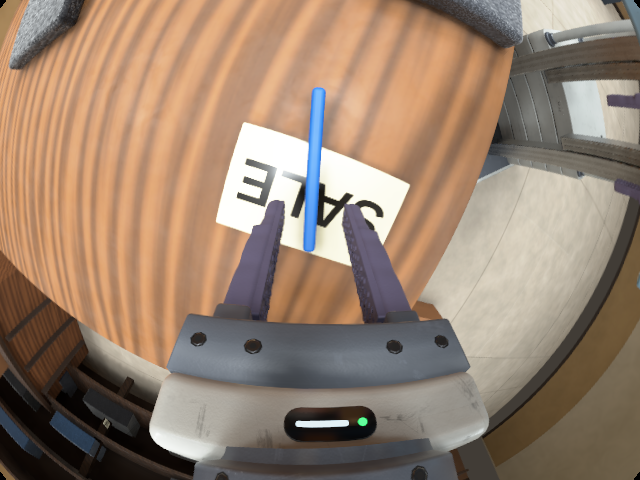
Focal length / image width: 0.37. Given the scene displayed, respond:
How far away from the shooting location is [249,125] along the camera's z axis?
8.88 inches

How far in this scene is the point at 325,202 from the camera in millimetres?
261

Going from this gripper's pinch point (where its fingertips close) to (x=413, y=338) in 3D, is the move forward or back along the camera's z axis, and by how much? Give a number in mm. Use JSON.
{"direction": "back", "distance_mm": 108}

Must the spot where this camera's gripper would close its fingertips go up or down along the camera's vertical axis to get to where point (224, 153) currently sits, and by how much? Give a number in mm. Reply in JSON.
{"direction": "up", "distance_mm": 77}

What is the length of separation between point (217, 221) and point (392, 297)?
0.768ft

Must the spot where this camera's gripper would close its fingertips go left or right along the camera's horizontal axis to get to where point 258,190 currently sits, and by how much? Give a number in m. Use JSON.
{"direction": "left", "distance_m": 0.063}

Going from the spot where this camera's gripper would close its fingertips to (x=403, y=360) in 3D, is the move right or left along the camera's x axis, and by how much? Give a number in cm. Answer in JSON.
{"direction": "right", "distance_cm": 2.6}

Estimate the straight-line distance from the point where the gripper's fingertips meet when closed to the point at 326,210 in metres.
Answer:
0.10

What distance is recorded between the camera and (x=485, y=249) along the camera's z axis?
121.6 cm

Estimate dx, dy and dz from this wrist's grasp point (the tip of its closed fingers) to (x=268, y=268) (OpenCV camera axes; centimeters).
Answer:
(-1.7, 3.1, -6.9)

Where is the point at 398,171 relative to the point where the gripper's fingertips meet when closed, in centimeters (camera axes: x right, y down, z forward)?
(9.5, -6.0, 9.0)

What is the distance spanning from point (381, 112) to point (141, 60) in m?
0.32

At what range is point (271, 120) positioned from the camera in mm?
230

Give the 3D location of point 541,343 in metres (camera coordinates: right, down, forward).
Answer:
(2.631, 1.229, 1.754)

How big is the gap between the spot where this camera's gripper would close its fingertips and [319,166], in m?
0.09

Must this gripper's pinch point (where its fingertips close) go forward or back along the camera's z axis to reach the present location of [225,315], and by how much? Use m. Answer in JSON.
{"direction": "back", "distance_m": 0.097}

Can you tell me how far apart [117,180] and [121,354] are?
2276 mm

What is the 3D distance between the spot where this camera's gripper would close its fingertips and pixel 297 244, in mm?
115

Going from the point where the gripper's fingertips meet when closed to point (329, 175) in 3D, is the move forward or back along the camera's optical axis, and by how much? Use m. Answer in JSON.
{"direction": "forward", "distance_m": 0.083}

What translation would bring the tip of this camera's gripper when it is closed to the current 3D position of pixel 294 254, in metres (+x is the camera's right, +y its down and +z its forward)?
(-0.027, 0.037, 0.122)
